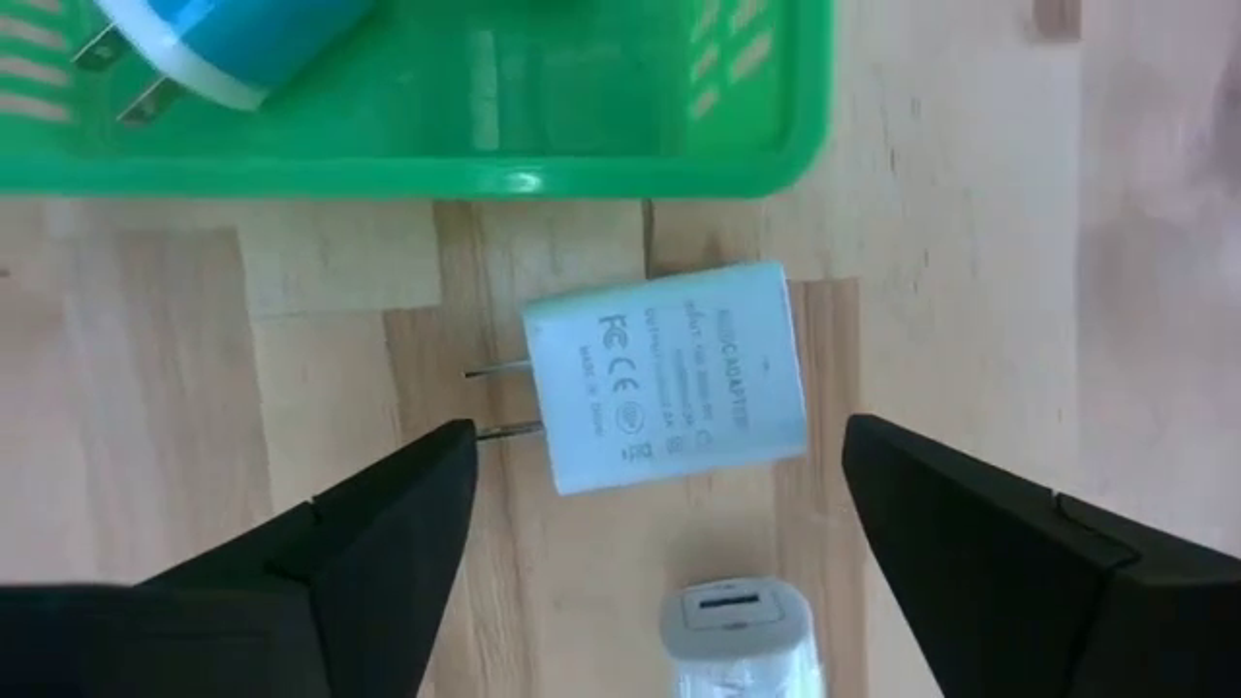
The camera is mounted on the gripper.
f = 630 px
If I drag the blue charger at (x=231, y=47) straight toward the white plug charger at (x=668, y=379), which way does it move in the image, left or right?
right
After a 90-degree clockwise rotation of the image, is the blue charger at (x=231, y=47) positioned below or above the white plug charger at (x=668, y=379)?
above
